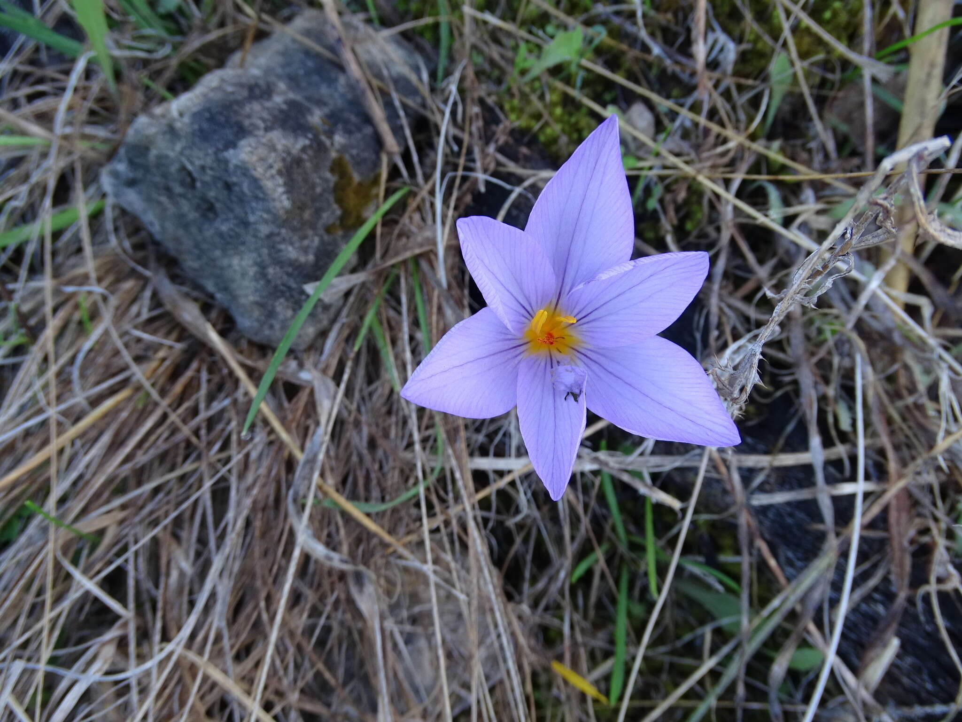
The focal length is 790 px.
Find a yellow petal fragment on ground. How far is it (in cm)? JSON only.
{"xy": [578, 682], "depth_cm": 18.4}
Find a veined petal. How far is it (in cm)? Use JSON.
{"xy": [586, 212], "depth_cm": 13.4}
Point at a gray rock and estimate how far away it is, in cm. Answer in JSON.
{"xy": [264, 173], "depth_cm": 16.5}
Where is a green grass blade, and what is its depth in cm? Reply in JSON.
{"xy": [312, 301], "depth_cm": 16.0}
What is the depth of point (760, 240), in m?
0.185
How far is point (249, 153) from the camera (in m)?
0.165
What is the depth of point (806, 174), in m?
0.180
